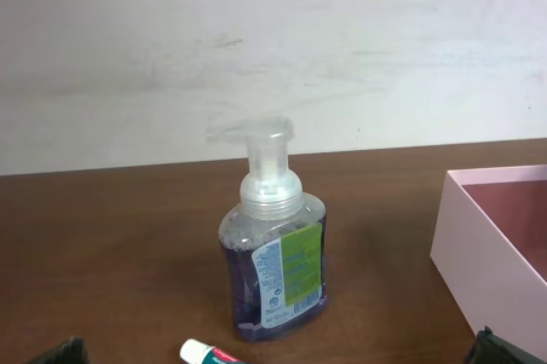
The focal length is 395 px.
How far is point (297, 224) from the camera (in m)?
0.261
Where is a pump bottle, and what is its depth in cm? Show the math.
Pixel: (274, 242)
Edge pixels: (218, 229), (324, 228)
Span in the image = sqrt((324 - 218)**2 + (229 - 228)**2) = 106 px
Real span ~ 7.3 cm
Depth = focal length * real span / span in the image = 395 * 7.3 / 106 = 27.2 cm
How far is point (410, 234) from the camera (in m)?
0.417
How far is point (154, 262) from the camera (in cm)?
40.1
